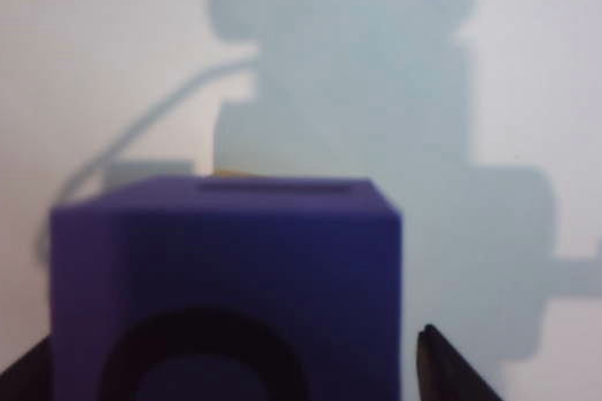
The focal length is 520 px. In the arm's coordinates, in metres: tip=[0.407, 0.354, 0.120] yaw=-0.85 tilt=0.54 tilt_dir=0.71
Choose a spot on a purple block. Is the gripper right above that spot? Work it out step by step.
Purple block: at (219, 297)
Where the gripper would land: (252, 344)
Gap right in the picture ≈ -0.003 m
Gap up in the picture ≈ 0.015 m
Picture right, in the arm's axes = (cos(yaw), sin(yaw)) = (cos(-0.85), sin(-0.85)) = (0.660, -0.751)
Picture up, in the arm's axes = (-sin(yaw), cos(yaw)) = (0.751, 0.660)
Move = gap right × picture right + gap up × picture up = -0.003 × (0.660, -0.751) + 0.015 × (0.751, 0.660) = (0.009, 0.012) m
Target = tip + move = (0.407, 0.354) + (0.009, 0.012) = (0.416, 0.366) m
Distance to move = √(0.009² + 0.012²) = 0.015 m
Lined up (within 0.02 m)? 0.015 < 0.02, so yes
